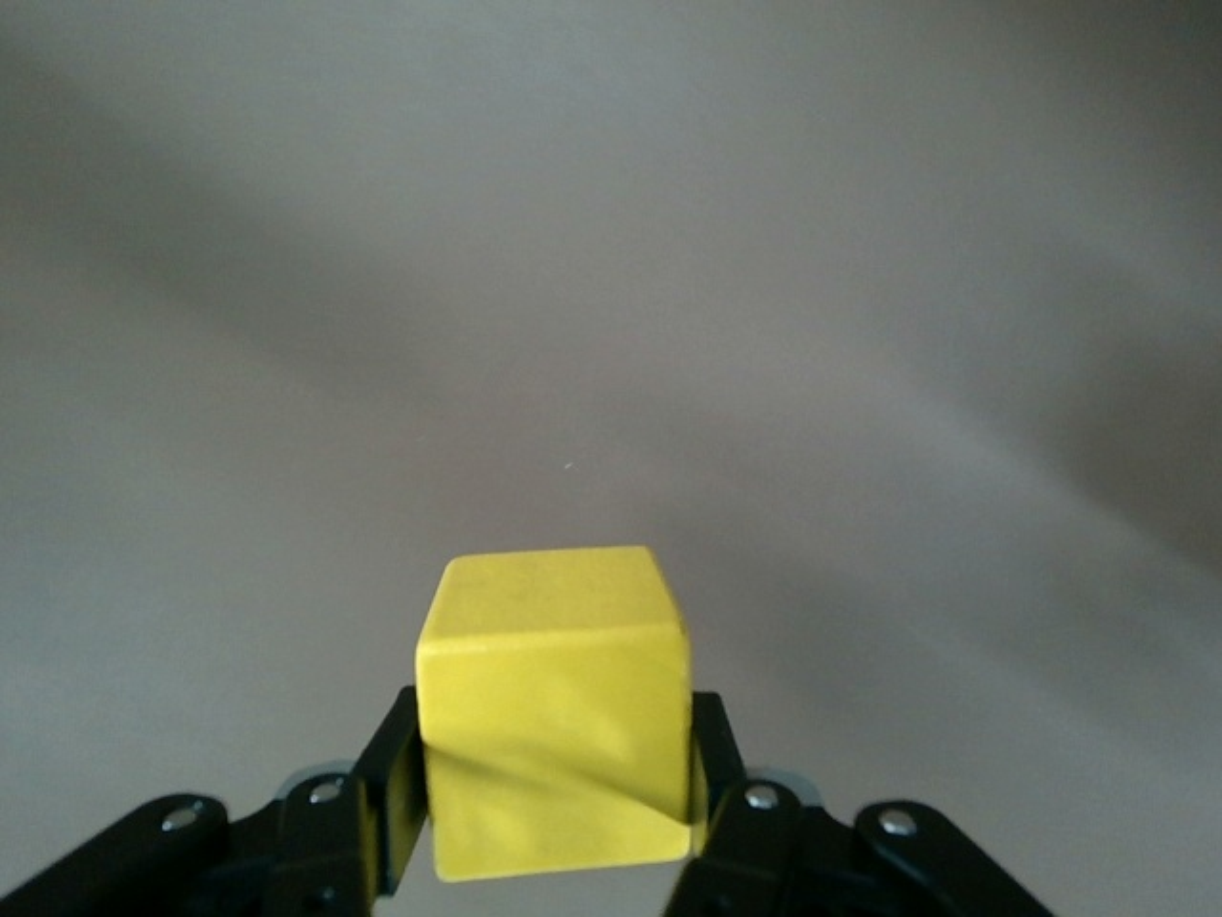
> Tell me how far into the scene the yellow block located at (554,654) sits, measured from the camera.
5.6 inches.
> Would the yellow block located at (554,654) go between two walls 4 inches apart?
Yes.
